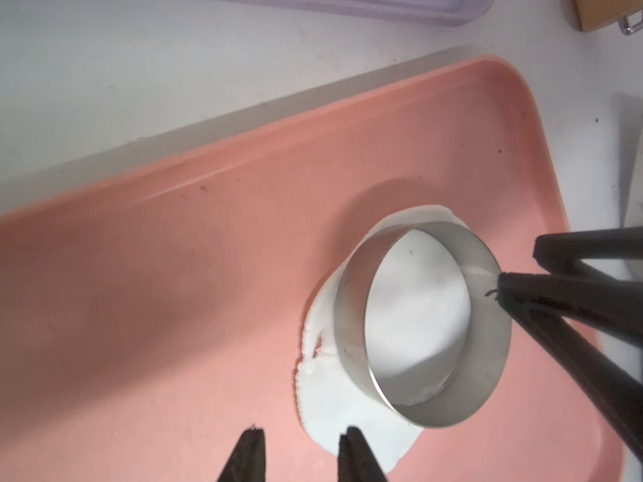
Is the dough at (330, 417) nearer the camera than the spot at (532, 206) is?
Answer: yes
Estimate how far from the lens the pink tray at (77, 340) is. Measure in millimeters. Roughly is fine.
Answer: 126
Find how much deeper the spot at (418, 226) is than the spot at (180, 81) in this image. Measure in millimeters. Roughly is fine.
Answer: 38
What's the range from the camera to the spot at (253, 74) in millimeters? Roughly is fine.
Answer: 153
